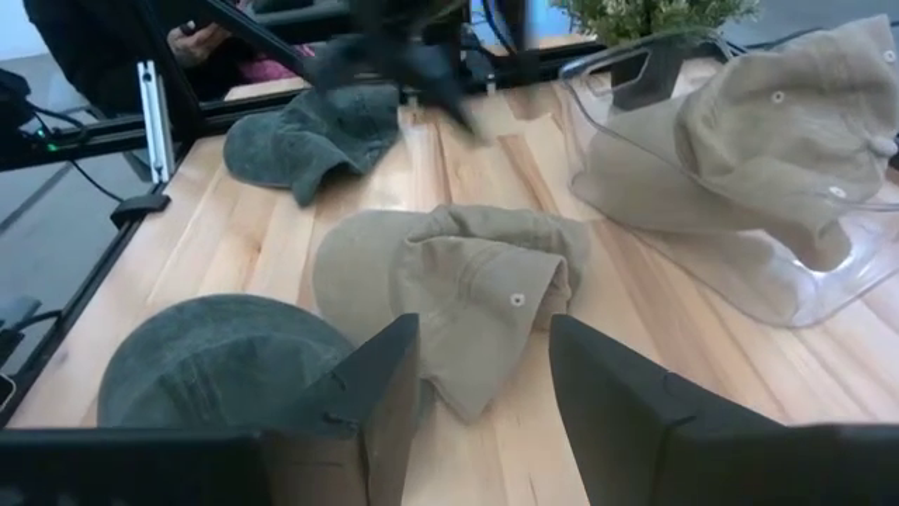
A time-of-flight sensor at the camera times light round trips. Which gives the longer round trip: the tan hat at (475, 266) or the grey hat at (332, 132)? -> The grey hat
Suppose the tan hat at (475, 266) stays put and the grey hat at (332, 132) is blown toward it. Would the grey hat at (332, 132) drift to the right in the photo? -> Yes
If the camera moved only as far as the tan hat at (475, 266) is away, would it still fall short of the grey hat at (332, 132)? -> Yes
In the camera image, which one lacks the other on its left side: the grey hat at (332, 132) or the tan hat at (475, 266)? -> The grey hat
